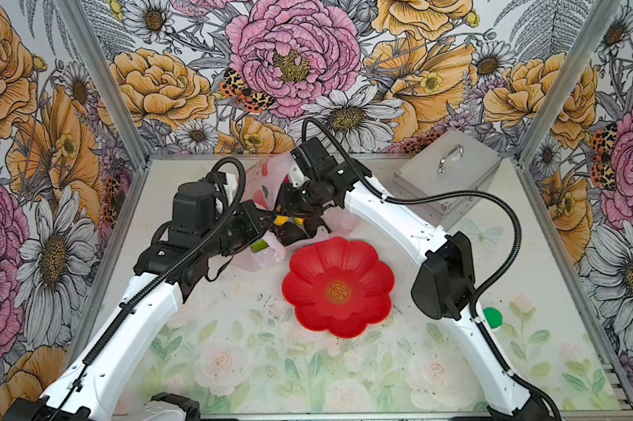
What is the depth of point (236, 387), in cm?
81.5
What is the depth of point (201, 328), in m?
0.900
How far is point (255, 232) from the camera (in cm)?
67.7
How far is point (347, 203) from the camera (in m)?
0.711
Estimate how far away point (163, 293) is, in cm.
52.0
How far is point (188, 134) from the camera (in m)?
1.228
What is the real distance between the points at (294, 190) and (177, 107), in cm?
51.7
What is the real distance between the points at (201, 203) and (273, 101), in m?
0.609
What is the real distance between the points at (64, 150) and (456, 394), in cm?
99.7
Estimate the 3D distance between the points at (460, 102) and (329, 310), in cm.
69.1
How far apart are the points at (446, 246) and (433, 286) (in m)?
0.065
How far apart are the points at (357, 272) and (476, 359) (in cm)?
37.4
